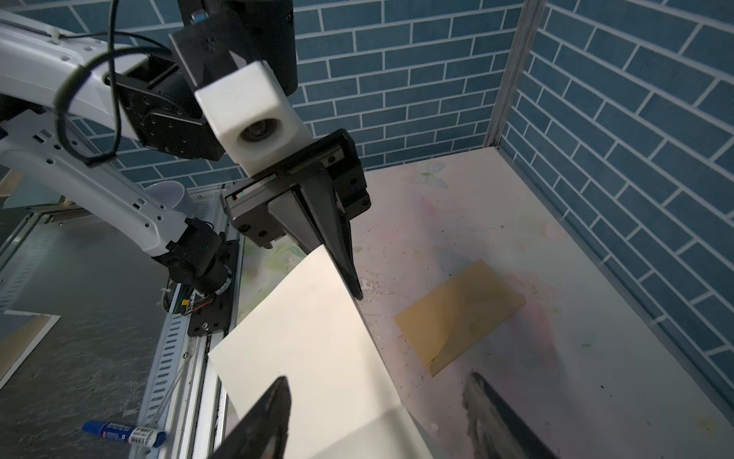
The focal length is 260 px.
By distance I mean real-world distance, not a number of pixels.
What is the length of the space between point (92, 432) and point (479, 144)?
103.2cm

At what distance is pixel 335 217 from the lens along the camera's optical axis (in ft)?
0.555

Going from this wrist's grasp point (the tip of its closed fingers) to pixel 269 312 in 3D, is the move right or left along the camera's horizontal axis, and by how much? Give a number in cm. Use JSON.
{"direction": "left", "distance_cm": 7.0}

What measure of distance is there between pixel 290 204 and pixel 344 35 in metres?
0.525

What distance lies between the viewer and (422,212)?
2.042 feet

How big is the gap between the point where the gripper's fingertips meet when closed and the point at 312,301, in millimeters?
82

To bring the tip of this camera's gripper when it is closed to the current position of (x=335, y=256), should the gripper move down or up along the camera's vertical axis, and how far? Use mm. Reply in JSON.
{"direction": "up", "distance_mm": 41}

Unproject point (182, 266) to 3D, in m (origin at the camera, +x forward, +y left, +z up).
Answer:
(0.419, 0.310, -0.039)

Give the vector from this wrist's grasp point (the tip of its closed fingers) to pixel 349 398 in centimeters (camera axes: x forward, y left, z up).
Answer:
(4.9, 1.2, -3.2)

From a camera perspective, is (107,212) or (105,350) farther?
(105,350)

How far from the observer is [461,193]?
0.653 m

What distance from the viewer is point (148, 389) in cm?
42.3

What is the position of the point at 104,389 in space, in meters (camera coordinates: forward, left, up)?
(0.427, 0.446, -0.229)

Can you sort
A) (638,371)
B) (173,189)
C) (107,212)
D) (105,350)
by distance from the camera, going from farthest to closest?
(173,189) > (105,350) > (638,371) > (107,212)

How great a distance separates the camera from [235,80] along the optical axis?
0.336ft

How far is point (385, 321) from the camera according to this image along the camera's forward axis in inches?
18.57

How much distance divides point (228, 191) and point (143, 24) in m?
0.527

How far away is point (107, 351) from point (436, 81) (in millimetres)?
868

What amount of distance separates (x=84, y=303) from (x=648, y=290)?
108.9 centimetres

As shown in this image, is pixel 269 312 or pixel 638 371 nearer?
pixel 269 312

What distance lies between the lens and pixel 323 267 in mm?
164

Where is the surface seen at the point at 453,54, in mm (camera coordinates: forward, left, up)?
(612, -190, 413)

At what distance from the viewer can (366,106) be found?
0.653m

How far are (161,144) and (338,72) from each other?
1.525ft

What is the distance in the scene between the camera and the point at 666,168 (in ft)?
1.335

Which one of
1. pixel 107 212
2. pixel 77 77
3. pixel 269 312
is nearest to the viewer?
pixel 269 312

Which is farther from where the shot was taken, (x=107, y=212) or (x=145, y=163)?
(x=145, y=163)
